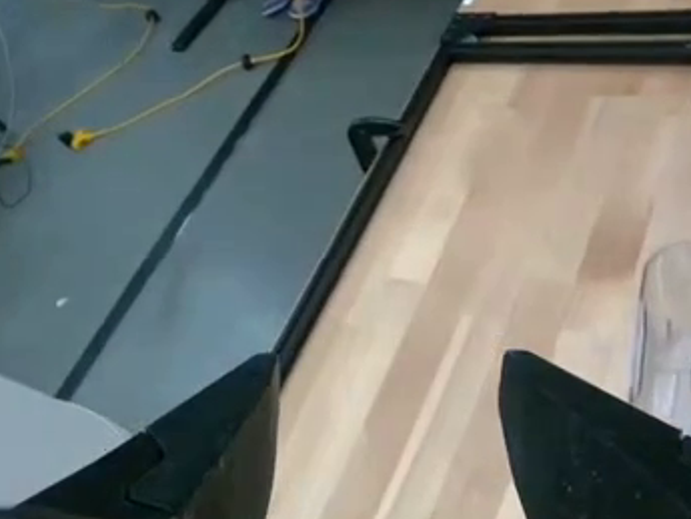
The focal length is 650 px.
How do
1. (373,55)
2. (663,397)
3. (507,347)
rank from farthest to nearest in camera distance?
(373,55) → (507,347) → (663,397)

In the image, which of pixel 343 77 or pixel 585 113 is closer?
pixel 585 113

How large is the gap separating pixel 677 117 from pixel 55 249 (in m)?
2.19

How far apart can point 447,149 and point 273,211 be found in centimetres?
136.0

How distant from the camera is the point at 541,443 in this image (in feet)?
0.29

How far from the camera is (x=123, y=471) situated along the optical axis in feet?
0.21

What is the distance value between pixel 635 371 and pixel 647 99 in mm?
358

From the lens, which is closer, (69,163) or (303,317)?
(303,317)

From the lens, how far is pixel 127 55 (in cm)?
313.6

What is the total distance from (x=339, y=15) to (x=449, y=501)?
2534mm

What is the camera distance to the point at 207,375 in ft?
5.84

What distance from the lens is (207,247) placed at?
2.10 metres

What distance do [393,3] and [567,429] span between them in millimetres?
2822

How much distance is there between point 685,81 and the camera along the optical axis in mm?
753

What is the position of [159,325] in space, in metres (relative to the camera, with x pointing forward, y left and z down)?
(1.962, 0.568, 0.201)

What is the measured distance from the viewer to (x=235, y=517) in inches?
3.05

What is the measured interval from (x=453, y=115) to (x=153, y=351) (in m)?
1.36

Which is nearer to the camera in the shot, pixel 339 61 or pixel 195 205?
pixel 195 205

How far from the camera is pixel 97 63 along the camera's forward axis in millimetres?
3185

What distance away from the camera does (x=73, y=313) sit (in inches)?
83.41

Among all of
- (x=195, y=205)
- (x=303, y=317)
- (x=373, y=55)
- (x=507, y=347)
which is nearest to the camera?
(x=507, y=347)

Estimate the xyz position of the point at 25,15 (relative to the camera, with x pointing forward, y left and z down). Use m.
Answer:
(3.866, 1.924, -1.464)

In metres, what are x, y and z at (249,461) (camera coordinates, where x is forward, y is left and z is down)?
(0.083, 0.012, 0.026)
